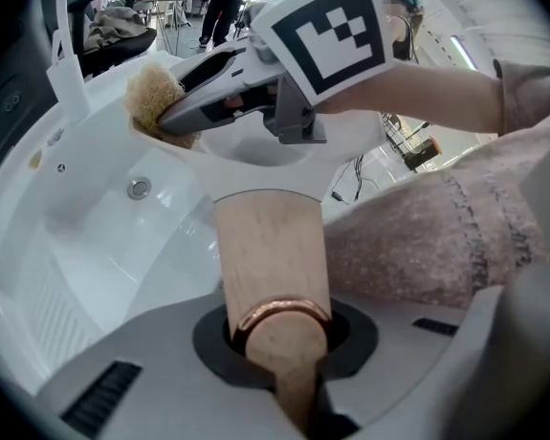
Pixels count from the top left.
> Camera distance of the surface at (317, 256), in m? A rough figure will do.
The camera is 0.06 m from the surface at (317, 256).
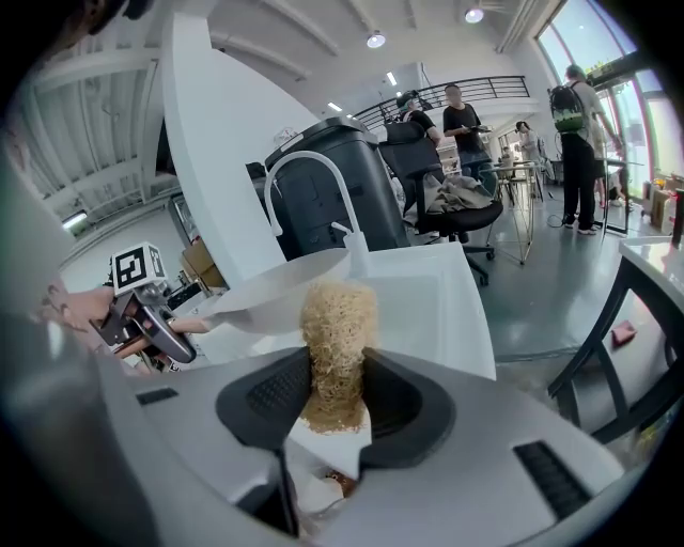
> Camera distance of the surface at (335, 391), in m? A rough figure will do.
The camera is 0.09 m from the surface at (335, 391).
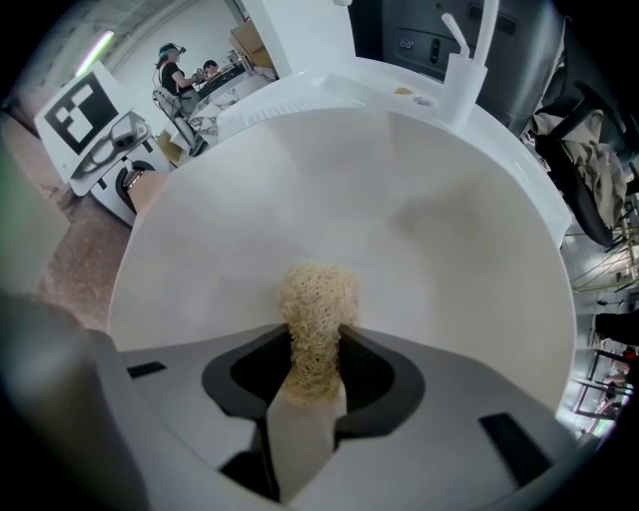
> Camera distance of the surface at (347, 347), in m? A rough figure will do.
The camera is 0.08 m from the surface at (347, 347).
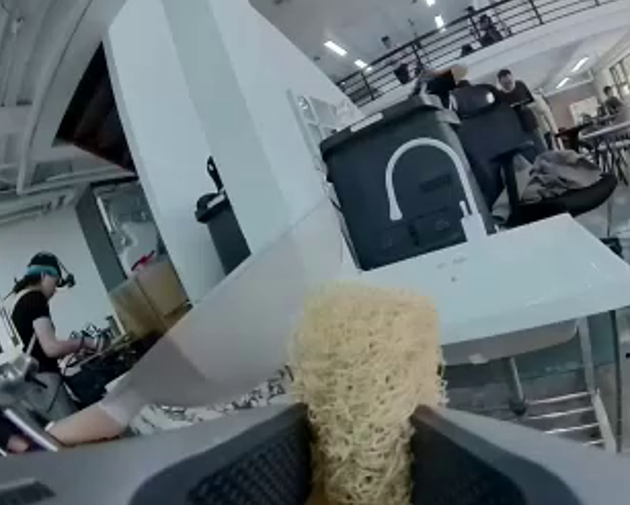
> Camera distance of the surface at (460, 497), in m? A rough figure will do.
The camera is 0.07 m from the surface at (460, 497).
